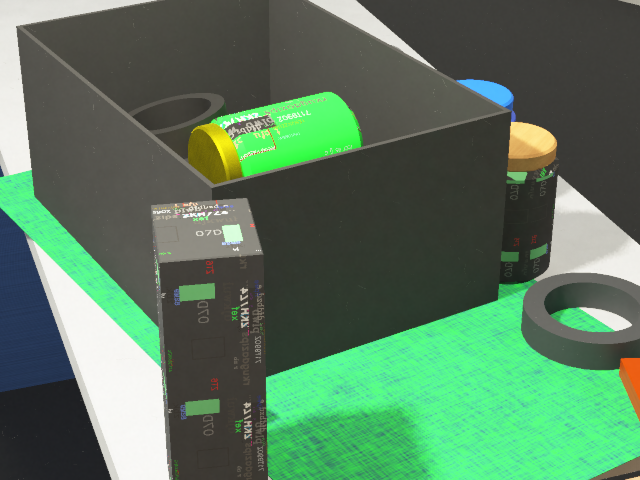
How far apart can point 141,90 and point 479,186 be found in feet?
1.296

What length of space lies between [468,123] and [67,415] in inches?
60.13

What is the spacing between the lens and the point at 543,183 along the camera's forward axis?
3.709 ft

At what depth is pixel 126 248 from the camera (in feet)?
3.713

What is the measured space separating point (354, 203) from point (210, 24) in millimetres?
383

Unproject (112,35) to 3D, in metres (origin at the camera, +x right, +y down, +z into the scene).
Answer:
(-0.192, -0.190, 1.287)

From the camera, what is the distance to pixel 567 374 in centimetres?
105.6

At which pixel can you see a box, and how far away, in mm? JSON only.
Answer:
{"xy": [211, 339], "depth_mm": 828}

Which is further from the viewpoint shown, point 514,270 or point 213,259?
point 514,270

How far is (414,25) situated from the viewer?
418.0 cm

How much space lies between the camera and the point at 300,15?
1313 mm

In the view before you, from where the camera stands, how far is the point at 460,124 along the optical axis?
1.049 m

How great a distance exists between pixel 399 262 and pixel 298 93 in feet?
1.095

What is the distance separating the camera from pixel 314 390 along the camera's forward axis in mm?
1036

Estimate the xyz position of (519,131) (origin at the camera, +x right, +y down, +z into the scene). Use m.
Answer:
(0.166, -0.091, 1.158)

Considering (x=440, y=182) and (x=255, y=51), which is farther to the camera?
(x=255, y=51)

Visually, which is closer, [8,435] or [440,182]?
[440,182]

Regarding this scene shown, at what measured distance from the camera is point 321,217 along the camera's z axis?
39.95 inches
